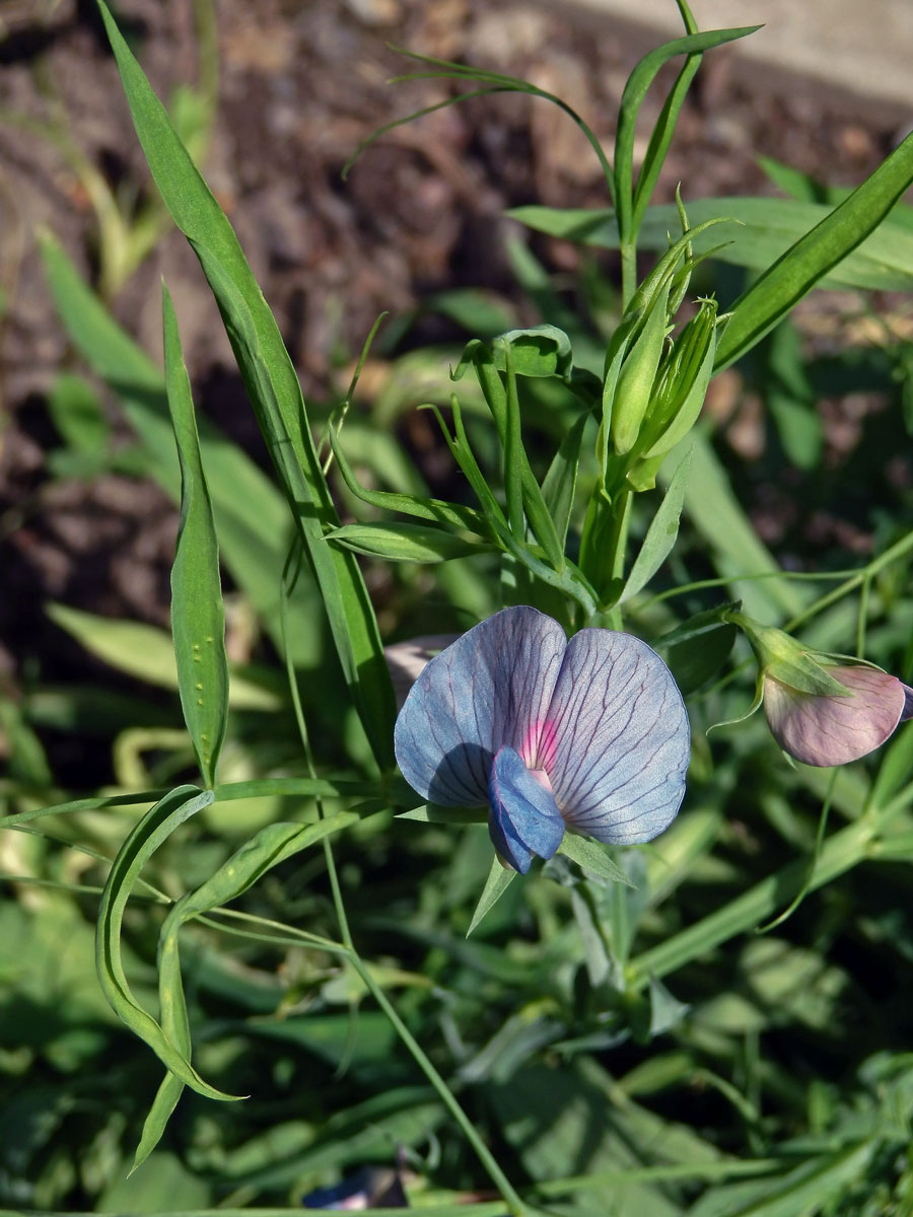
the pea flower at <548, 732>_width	2 centimeters
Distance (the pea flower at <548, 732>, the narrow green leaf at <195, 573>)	3 centimeters
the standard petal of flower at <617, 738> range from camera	13 centimeters
